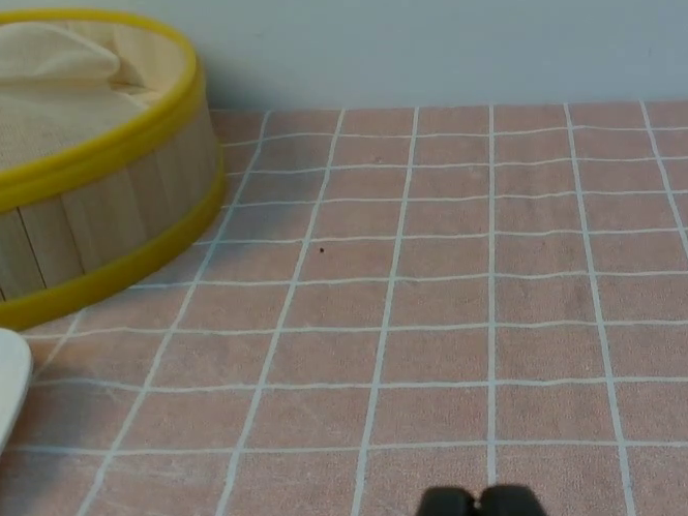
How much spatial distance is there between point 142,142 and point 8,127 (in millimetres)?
96

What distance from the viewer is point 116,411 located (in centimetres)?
35.4

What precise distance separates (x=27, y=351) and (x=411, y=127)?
0.900ft

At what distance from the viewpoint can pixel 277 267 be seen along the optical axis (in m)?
0.431

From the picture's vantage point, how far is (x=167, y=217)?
0.440 meters

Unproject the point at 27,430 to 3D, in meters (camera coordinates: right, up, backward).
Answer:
(-0.114, -0.063, -0.350)

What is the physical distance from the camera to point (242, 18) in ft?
1.876

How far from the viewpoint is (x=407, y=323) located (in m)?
0.384

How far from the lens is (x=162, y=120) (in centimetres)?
42.9

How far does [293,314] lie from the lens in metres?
0.397

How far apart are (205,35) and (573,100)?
0.226 metres

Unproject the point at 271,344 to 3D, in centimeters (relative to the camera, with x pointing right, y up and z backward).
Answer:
(-2.9, -3.5, -37.9)

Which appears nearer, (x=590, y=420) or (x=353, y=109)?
(x=590, y=420)

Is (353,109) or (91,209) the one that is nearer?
(91,209)

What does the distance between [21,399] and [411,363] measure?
14.0cm

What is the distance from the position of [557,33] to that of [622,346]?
254mm

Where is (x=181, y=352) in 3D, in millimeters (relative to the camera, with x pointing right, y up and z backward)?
(-65, -38, -380)

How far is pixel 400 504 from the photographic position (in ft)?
0.985

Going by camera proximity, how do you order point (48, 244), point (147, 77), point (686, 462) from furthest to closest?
point (147, 77), point (48, 244), point (686, 462)

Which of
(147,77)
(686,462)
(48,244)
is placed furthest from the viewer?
(147,77)

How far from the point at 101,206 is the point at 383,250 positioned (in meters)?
0.124

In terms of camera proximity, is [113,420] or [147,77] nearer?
[113,420]

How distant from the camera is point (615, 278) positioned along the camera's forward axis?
399 mm
